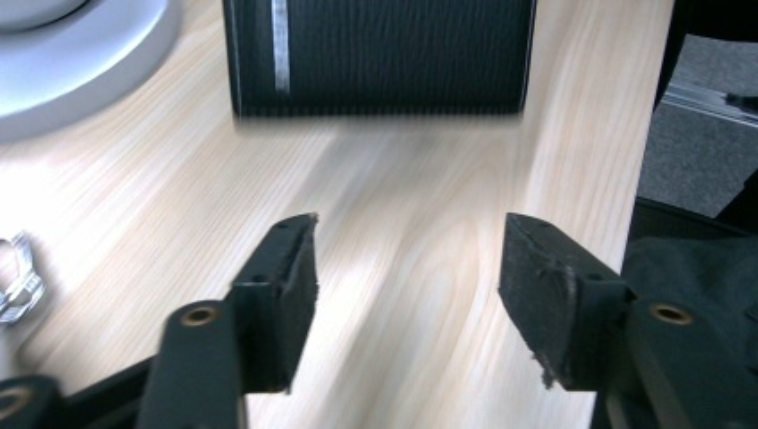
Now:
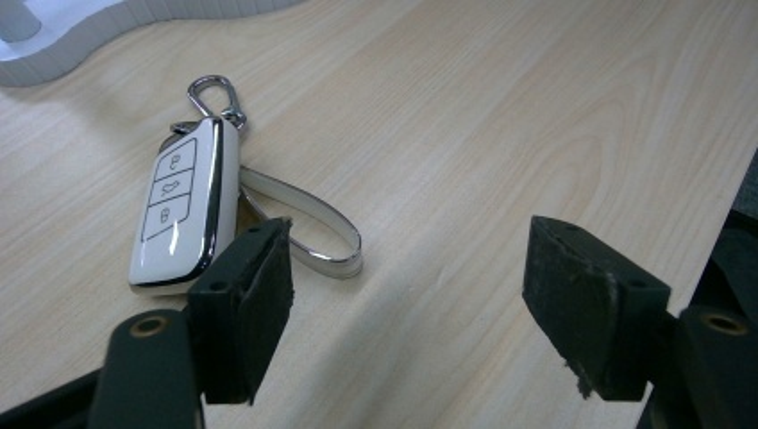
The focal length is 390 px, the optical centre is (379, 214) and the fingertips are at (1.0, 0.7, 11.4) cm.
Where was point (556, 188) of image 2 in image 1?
[434, 297]
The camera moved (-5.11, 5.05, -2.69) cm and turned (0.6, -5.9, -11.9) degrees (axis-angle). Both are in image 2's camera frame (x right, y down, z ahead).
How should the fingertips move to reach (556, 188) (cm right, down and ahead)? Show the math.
Match in image 1: (434, 297)
Lens distortion: small
Without the rotation = (434, 297) rotated by (-0.6, 5.9, 11.9) degrees = (456, 317)
Parallax in y = 317 − 188 = 129 px
Pixels from centre = 317 − 214 = 103 px
Depth = (focal length × move down − pixels from centre × move ahead) ÷ parallax = (390 × 5.05 − 103 × (-2.69)) ÷ 129 = (1969.5 − (-277.07)) ÷ 129 = 2246.57 ÷ 129 = 17.4 cm
Right of the camera = (x − centre x) × depth ÷ focal length = (556 − 379) × 17.4 ÷ 390 = 7.9 cm
Down from the camera = (y − centre y) × depth ÷ focal length = (188 − 214) × 17.4 ÷ 390 = -1.2 cm
From the fingertips = (right, down, depth) − fingertips = (7.9, -1.2, 17.4) − (1.0, 0.7, 11.4) = (6.9, -1.9, 6.0) cm
Between the fingers? no
